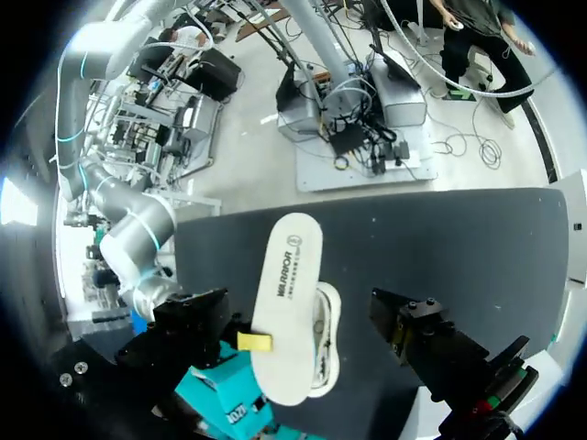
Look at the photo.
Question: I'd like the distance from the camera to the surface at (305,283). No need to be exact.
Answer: 200 millimetres

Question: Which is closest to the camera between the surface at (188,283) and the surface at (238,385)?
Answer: The surface at (238,385)

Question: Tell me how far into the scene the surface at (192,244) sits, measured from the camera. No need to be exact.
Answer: 556 millimetres

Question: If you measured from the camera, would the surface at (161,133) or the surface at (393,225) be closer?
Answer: The surface at (393,225)

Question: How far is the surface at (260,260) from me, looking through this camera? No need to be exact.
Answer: 416 millimetres

